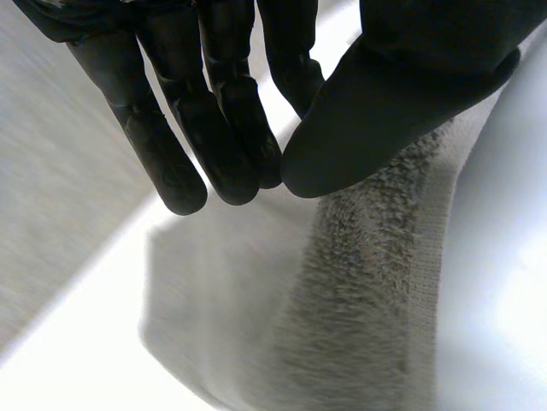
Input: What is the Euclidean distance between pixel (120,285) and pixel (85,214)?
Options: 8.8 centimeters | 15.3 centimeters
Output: 15.3 centimeters
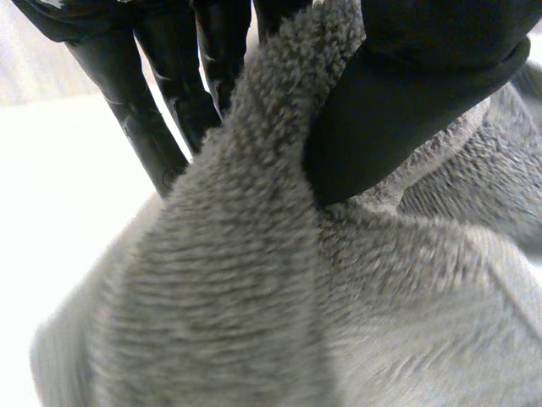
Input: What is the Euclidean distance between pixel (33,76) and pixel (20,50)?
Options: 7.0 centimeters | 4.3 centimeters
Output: 4.3 centimeters
